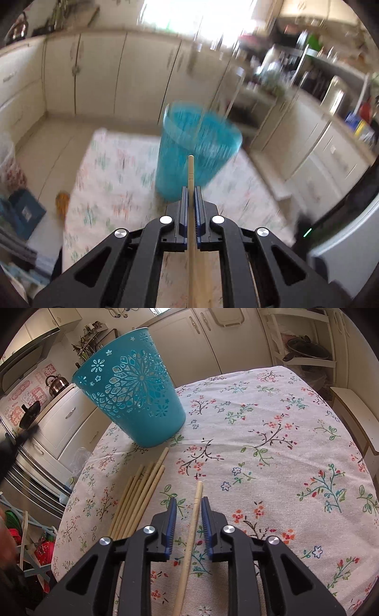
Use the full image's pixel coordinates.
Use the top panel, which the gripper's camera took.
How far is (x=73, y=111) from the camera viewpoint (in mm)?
886

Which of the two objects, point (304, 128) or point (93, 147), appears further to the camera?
point (304, 128)

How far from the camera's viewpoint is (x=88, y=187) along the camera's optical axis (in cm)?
23.0

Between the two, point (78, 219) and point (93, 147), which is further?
point (93, 147)

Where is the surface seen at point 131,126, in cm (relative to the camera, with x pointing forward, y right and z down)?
(110.9, -46.1, -22.6)

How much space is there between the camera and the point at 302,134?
0.67m

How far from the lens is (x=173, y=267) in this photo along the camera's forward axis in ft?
0.59

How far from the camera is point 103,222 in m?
0.20

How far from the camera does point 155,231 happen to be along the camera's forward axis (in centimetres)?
6.6

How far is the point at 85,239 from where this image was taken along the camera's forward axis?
15.9cm

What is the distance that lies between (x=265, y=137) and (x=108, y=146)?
1.02m

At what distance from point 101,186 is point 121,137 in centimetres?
16.5

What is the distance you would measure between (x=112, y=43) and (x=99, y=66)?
7.32 inches

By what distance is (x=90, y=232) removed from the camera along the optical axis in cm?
17.2

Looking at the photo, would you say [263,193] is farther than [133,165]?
Yes

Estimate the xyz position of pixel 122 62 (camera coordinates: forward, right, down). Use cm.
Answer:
(75.8, -44.0, -60.4)

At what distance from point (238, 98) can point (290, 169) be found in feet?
2.12
